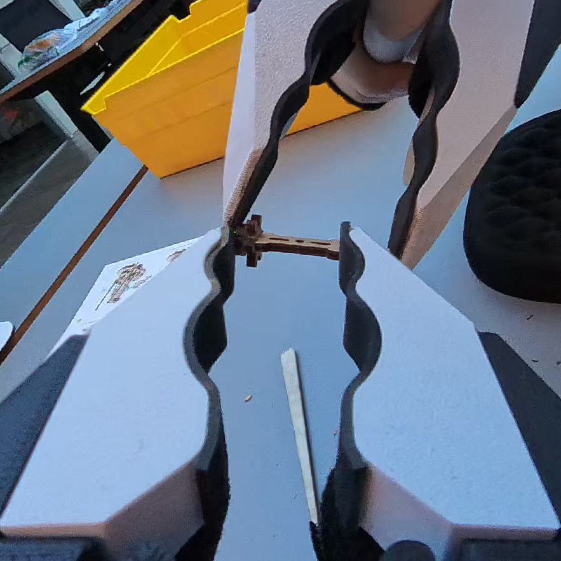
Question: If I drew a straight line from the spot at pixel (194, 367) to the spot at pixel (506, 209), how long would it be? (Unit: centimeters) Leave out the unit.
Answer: 20.5

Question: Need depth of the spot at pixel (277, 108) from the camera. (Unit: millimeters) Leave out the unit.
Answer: 149

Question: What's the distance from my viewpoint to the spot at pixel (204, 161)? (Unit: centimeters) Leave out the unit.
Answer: 52.5

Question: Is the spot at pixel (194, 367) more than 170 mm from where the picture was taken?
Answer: no

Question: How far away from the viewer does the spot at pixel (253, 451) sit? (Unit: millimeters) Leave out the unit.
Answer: 246

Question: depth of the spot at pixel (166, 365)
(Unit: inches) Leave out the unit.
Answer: 3.5

